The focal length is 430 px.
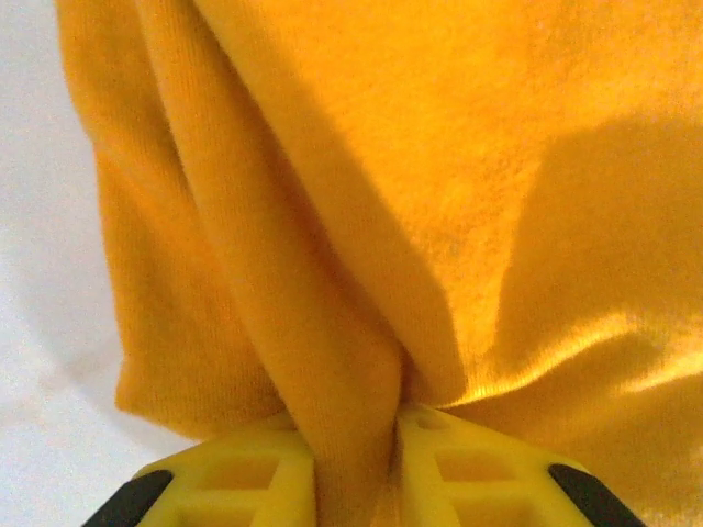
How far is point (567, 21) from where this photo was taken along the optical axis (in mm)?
82

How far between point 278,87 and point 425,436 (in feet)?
0.219

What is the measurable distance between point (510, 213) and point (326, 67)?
4.5 cm

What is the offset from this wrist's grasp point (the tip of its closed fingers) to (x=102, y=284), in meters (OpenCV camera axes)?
(-0.057, -0.030, 0.002)

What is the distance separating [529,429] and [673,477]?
3.7 centimetres

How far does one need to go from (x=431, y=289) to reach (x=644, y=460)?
0.202ft

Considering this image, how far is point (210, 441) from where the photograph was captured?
0.239 ft

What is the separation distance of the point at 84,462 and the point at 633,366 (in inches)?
4.91

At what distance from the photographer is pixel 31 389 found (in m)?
0.100

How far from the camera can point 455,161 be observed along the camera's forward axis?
0.085 metres

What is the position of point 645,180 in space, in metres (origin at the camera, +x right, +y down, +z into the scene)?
(0.060, -0.017, 0.088)

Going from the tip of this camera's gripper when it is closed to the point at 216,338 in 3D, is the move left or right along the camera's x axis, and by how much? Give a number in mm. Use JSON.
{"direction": "left", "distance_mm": 28}

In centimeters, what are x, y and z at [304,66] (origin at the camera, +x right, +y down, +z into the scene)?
(-0.9, -3.6, 7.8)

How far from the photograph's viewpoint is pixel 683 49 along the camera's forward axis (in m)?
0.082

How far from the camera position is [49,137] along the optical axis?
9.3 centimetres

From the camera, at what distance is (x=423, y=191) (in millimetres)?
85

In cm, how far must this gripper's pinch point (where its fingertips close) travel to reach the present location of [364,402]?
2.1

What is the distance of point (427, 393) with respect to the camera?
0.087 metres

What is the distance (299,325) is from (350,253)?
0.017 meters

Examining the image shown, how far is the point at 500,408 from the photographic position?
0.288ft

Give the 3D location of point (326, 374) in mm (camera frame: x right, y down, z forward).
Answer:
(-4, 19, 75)
